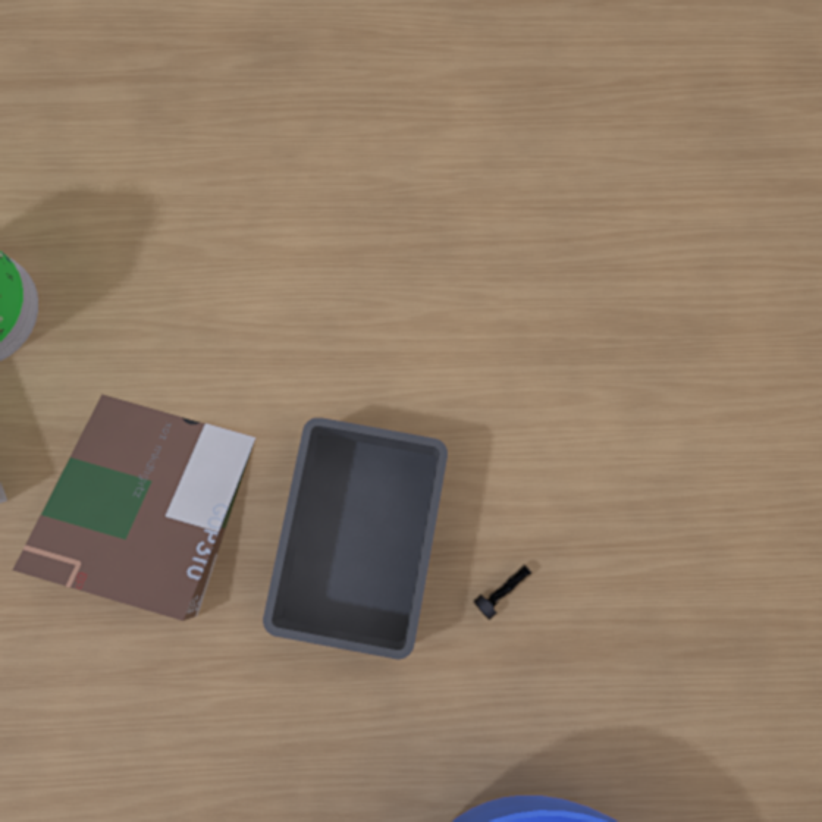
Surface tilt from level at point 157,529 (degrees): 15 degrees
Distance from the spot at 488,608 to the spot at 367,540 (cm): 6.2cm
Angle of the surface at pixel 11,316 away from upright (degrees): 0 degrees
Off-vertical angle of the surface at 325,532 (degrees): 90 degrees
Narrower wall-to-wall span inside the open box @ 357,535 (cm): 5.6cm
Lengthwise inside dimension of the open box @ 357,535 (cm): 8.5cm
